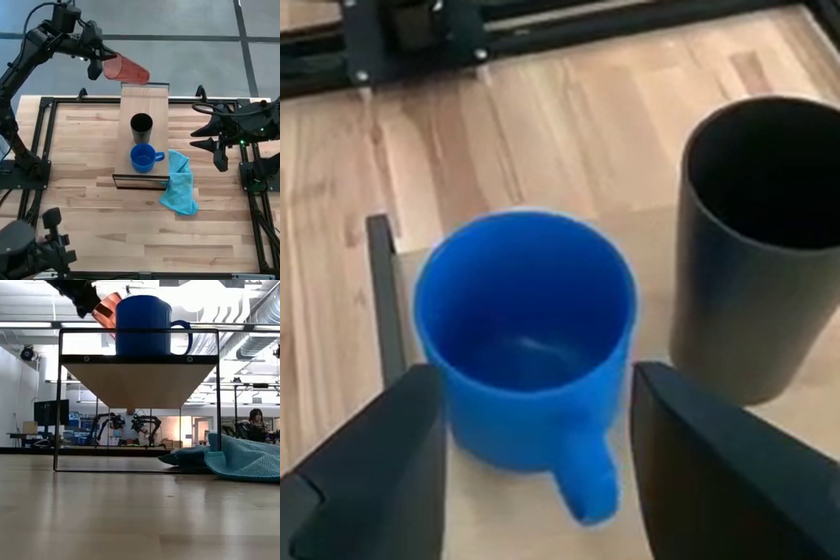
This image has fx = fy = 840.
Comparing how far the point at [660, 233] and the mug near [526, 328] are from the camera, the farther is the point at [660, 233].
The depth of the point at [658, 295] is 44.3 cm.
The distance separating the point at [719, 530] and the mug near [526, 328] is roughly 31.6 cm.
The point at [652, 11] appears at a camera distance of 78.5 cm.
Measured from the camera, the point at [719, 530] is 8.1 cm away.
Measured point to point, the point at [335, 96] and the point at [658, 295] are 42.6 cm apart.
